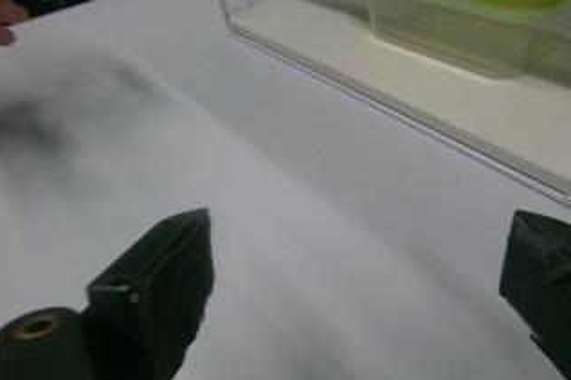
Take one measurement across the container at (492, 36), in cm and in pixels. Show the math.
Real span ≈ 12.1 cm
Edges: (382, 38), (557, 38)
Span in the image = 557 - 382 = 175 px
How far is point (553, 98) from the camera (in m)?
0.24
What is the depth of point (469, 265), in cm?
18.5
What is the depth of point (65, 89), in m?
0.34
